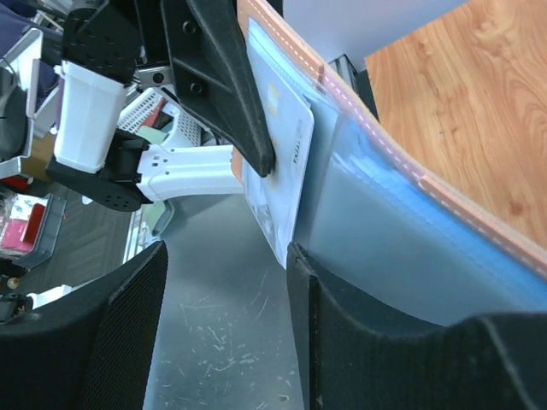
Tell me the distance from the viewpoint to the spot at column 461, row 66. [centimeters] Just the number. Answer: 52.5
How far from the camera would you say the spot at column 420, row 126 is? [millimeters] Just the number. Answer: 524
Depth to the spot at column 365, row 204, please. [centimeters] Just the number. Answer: 10.4
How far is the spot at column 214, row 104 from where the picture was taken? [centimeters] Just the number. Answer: 17.8
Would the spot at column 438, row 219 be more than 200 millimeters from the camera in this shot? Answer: No.
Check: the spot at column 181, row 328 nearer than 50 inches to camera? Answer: Yes.
